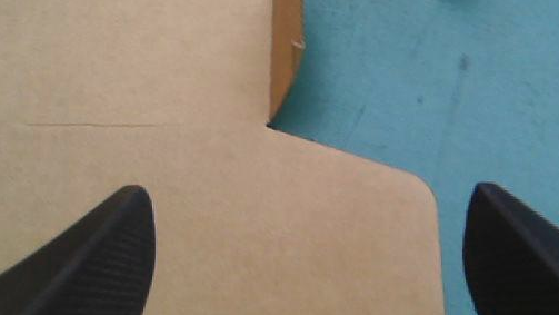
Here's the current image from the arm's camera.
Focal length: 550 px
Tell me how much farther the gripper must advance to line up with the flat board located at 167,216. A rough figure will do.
Approximately 7 in
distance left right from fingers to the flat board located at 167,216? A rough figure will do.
3 in left
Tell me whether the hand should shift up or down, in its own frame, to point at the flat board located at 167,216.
Down
